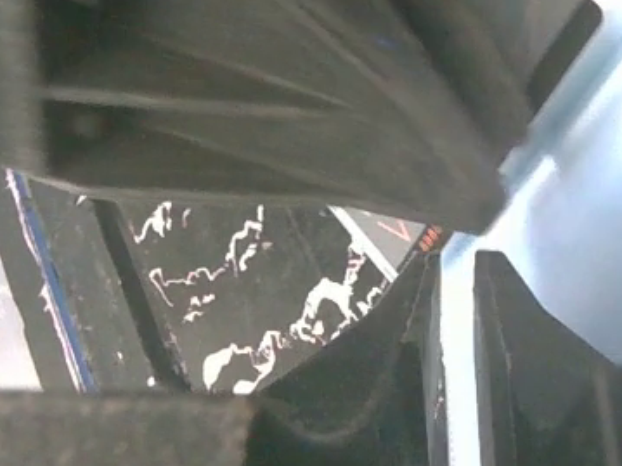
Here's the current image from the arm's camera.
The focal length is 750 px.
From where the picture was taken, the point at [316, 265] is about 10 in away.
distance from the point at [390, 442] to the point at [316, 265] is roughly 7 in
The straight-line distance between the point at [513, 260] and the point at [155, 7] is 4 in.
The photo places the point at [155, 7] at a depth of 4 in.
